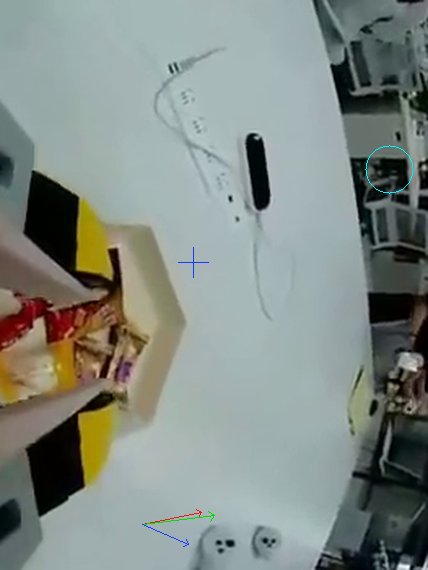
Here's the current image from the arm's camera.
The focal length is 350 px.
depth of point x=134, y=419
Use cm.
31.6 cm

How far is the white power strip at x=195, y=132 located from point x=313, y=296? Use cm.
48.4 cm

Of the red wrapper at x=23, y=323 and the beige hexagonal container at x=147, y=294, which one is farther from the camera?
the beige hexagonal container

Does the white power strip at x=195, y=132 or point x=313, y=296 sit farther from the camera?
point x=313, y=296

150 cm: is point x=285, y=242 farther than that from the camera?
no

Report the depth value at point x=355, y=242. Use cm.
101.6 cm

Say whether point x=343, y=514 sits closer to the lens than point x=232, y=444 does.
no

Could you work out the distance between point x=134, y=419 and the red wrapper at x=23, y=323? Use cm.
14.9 cm

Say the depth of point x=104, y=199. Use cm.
30.5 cm

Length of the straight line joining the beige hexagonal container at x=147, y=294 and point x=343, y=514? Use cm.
495.7 cm

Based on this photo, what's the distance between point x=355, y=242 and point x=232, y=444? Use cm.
76.3 cm

